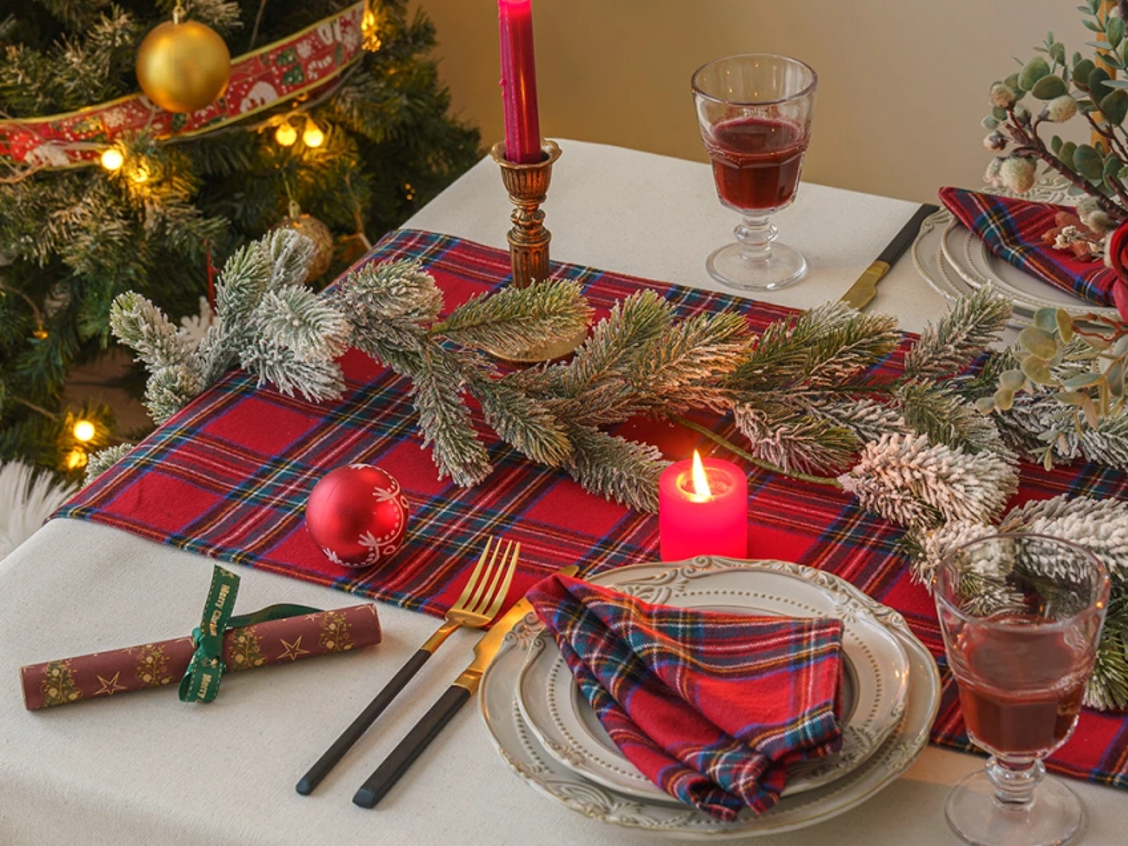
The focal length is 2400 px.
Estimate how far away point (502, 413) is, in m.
1.69
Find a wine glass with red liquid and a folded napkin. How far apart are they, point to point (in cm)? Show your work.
Wine glass with red liquid: at (1019, 679), depth ~ 129.6 cm
Folded napkin: at (700, 689), depth ~ 137.9 cm
Offset across the image ~ 17.2 cm
Depth offset = 137.9 - 129.6 = 8.3 cm
Distance = sqrt(offset across the image**2 + depth offset**2) = sqrt(17.2**2 + 8.3**2) = 19.1 cm
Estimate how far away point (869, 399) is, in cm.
171.5
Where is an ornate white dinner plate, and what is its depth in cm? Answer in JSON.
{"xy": [683, 814], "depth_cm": 133.1}
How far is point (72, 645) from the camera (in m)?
1.52
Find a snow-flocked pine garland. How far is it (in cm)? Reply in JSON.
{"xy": [687, 374], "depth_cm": 169.8}
